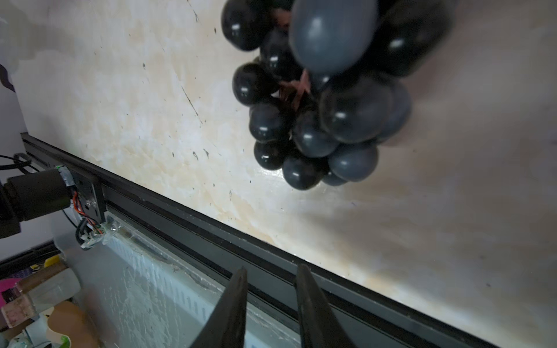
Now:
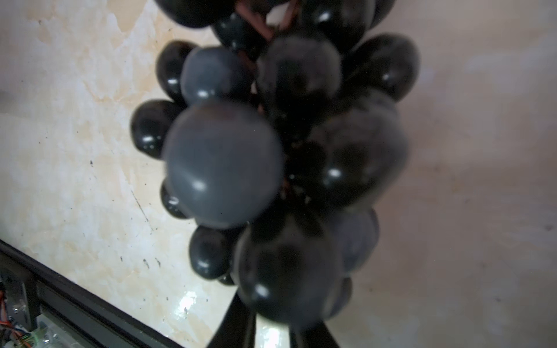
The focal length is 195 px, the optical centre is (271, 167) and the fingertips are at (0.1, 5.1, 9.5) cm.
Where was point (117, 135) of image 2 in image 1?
[168, 31]
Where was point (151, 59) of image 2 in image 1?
out of view
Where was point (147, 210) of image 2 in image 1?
[197, 104]
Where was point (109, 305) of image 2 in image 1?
[163, 197]
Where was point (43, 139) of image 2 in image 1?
[98, 50]
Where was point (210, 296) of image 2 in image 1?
[253, 177]
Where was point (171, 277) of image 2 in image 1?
[218, 165]
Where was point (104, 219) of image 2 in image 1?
[157, 119]
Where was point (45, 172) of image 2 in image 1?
[102, 83]
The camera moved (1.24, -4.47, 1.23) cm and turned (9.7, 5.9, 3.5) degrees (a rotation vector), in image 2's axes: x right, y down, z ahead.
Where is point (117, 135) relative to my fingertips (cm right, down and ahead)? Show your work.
Same point in image 1: (168, 31)
Lens distortion: small, but non-square pixels can throw off triangulation
Estimated depth ~ 14.4 cm
Right of the camera ~ -11.3 cm
Down from the camera ~ -2.2 cm
Offset = (right, down, depth) - fingertips = (-11.3, -2.2, 14.4) - (0.1, 5.1, 9.5) = (-11.4, -7.3, 4.9) cm
Between the fingers? no
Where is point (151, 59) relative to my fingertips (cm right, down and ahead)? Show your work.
Same point in image 1: out of view, so can't triangulate
Estimated depth ~ 12.2 cm
Right of the camera ~ -7.5 cm
Down from the camera ~ -6.3 cm
Offset = (right, down, depth) - fingertips = (-7.5, -6.3, 12.2) - (0.1, 5.1, 9.5) = (-7.6, -11.4, 2.7) cm
Between the fingers? no
